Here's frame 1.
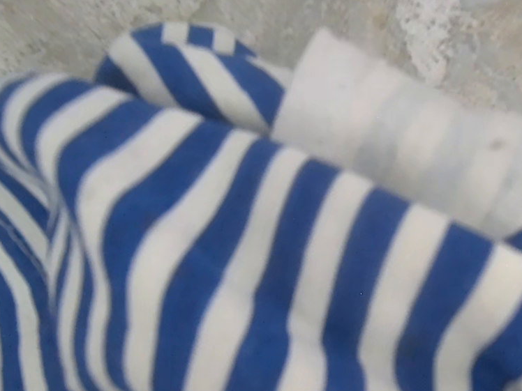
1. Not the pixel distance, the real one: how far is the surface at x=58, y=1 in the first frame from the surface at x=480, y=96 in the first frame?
10.8 centimeters
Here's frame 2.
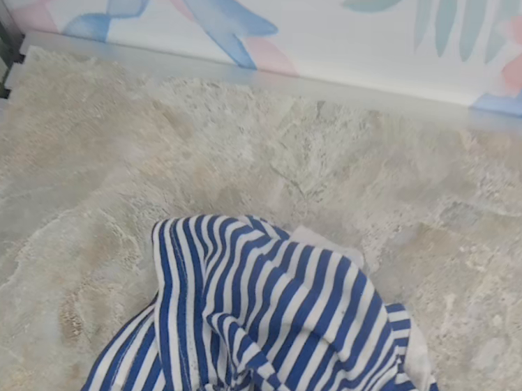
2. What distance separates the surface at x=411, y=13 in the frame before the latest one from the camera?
12.0 centimeters
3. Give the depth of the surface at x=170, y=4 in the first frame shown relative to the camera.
12.9 centimeters
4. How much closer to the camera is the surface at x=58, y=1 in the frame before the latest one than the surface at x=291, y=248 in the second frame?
7.8 centimeters
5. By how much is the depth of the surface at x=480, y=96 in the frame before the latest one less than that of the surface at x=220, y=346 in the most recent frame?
10.3 centimeters
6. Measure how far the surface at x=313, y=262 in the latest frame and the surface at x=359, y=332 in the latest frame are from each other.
3.5 centimeters
